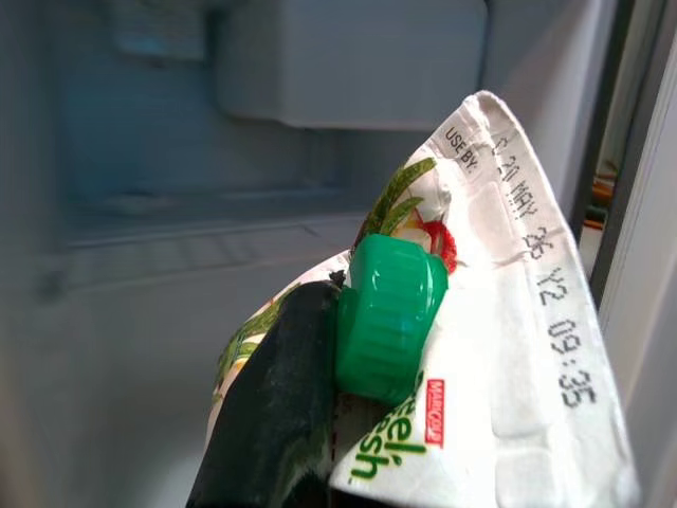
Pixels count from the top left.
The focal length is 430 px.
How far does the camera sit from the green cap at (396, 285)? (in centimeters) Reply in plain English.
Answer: The distance from the camera to the green cap at (396, 285) is 7.0 cm.
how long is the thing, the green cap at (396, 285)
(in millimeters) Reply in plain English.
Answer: Physically, the green cap at (396, 285) is about 27 mm in length.
